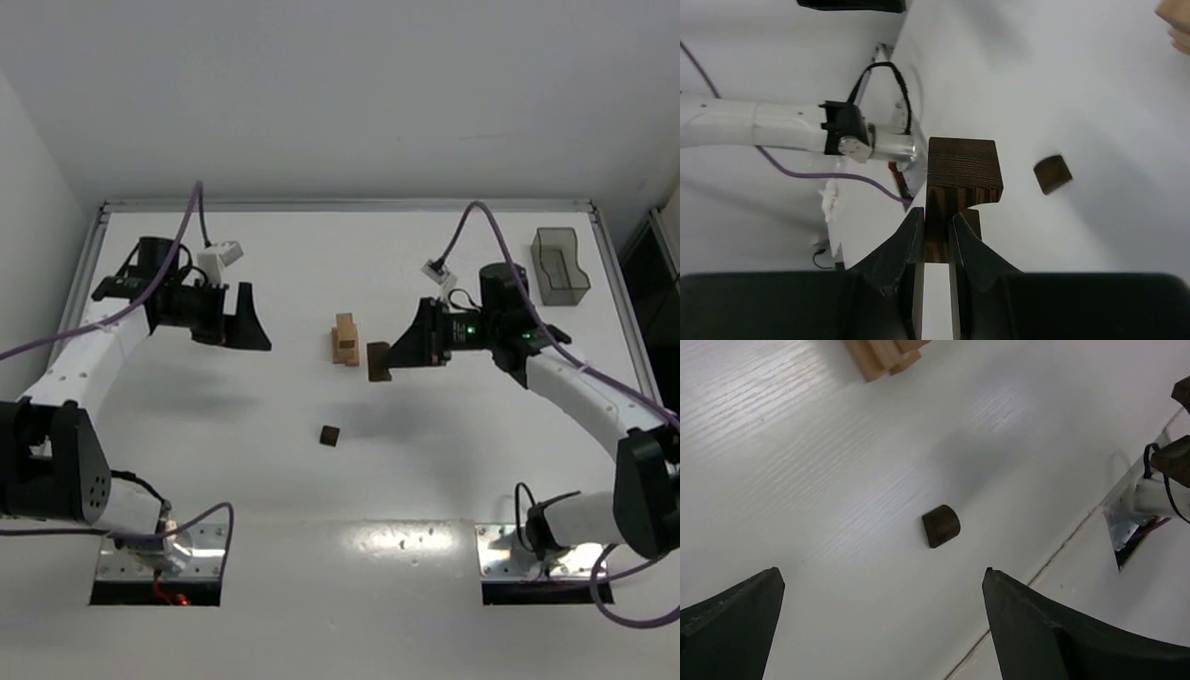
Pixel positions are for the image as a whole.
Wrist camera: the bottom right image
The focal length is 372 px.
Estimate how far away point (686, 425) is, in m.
0.237
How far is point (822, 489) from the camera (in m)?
0.294
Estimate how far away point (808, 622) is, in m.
0.306
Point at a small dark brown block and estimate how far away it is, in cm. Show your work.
Pixel: (941, 525)
Endpoints: (925, 532), (957, 517)
Size in the image = √((957 − 925)² + (532 − 517)²) = 35 px
Real size ≈ 3.4 cm
Depth = focal length × real size / size in the image = 372 × 3.4 / 35 = 36.1 cm
